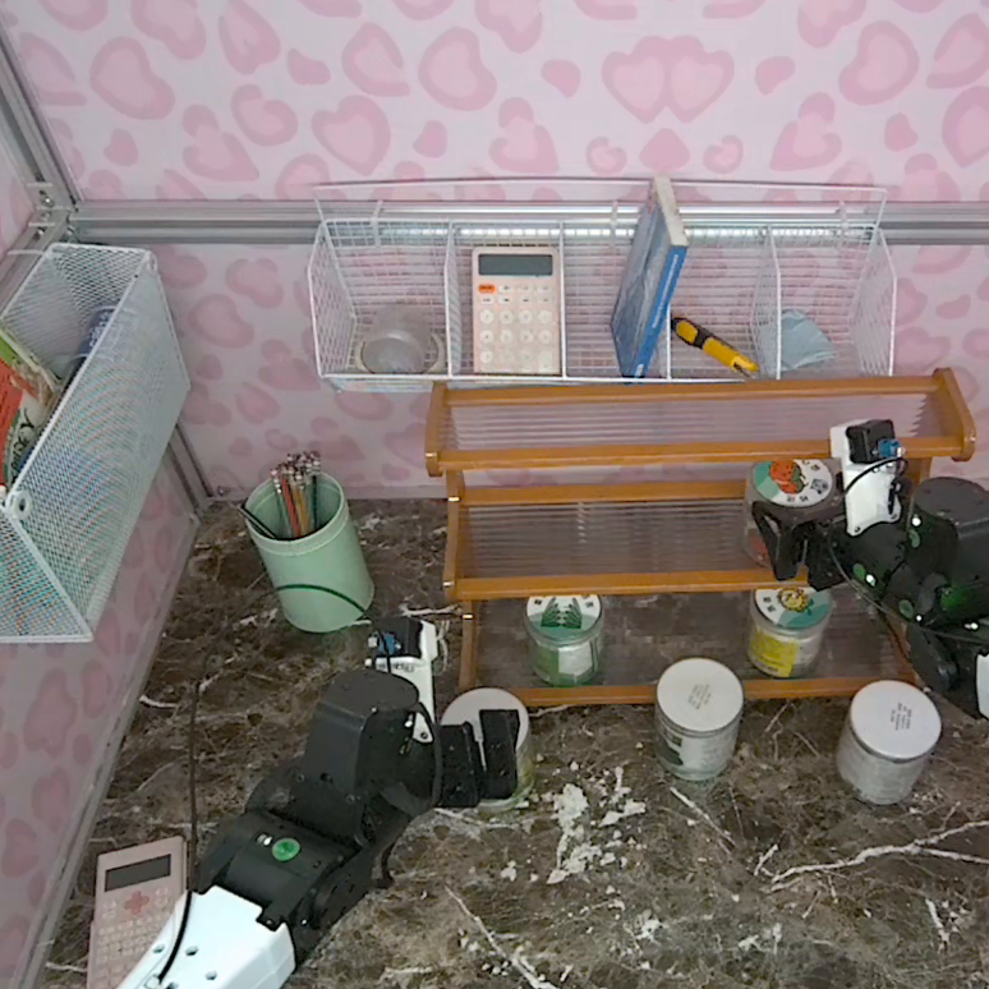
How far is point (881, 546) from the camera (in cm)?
79.2
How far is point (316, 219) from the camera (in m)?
0.931
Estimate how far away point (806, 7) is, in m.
0.849
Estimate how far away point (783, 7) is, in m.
0.845
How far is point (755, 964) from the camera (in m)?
0.856
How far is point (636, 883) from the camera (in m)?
0.906
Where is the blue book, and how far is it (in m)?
(644, 294), 0.905 m
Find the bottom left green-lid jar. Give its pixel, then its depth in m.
(564, 630), 0.973 m
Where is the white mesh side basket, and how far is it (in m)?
(33, 560), 0.740 m
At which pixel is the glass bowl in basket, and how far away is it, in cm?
(387, 350), 98.0 cm
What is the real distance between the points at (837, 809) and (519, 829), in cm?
31.7
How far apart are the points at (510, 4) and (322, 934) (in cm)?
77.3
